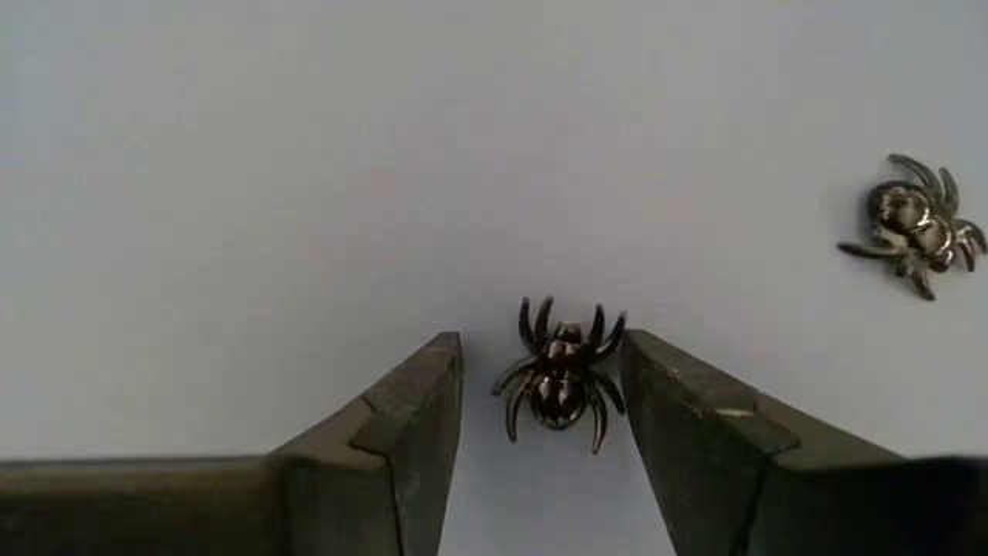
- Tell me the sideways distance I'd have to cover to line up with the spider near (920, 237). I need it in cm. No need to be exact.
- right: 8 cm
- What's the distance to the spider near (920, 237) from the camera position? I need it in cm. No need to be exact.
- 11 cm
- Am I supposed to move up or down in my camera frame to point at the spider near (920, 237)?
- up
